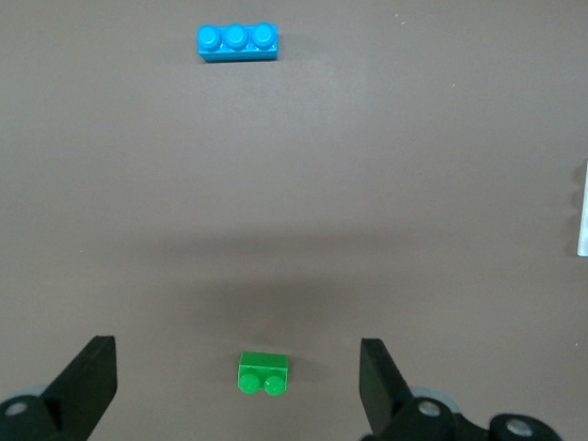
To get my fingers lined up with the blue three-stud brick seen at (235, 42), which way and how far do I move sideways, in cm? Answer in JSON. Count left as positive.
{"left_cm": 2.5}
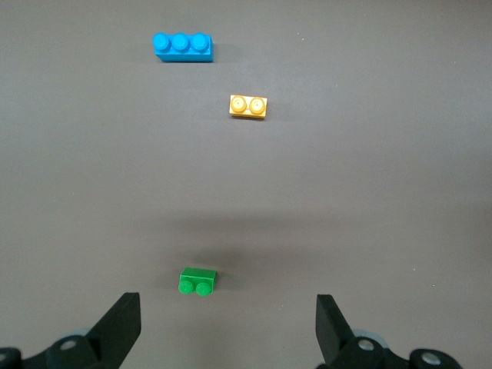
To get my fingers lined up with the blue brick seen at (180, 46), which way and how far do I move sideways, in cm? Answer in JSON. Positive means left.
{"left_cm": 10.0}
